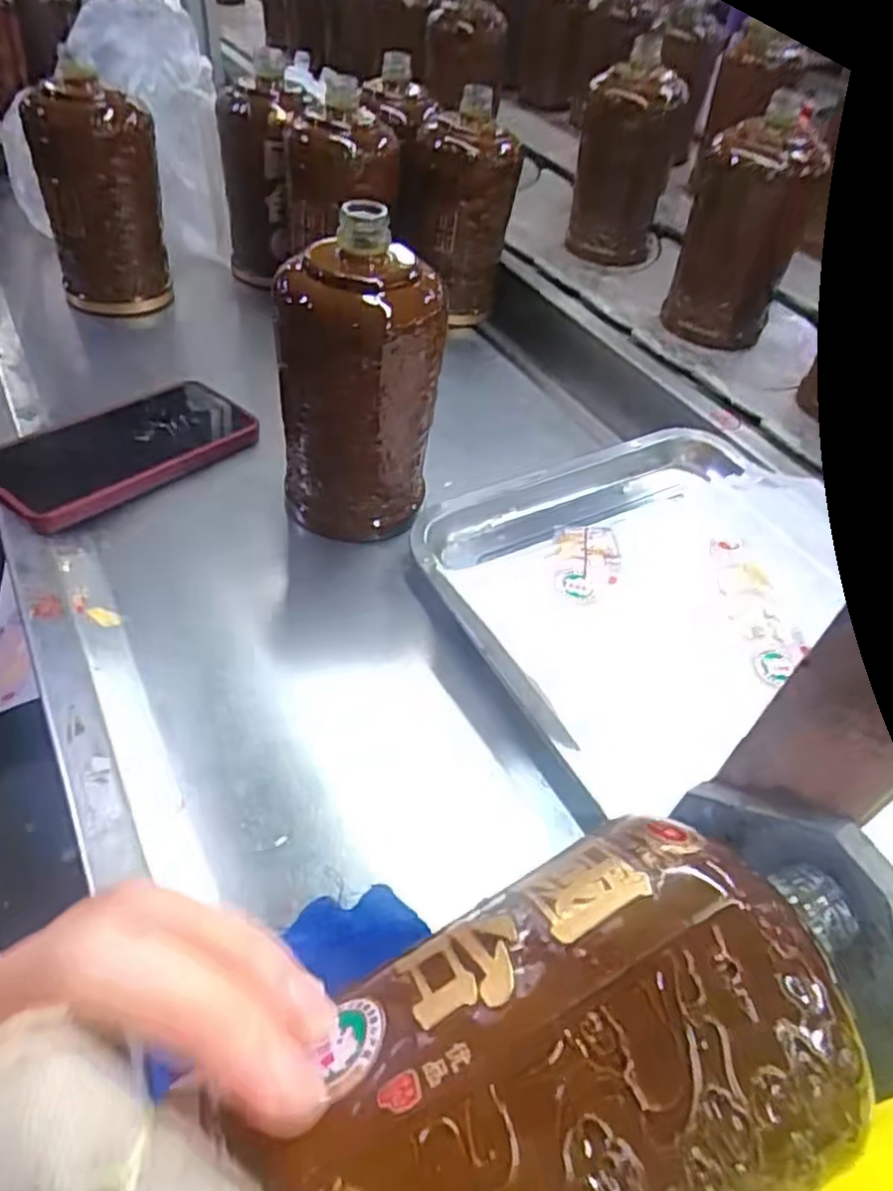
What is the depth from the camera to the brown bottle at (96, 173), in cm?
58.7
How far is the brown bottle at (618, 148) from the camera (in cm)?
72.0
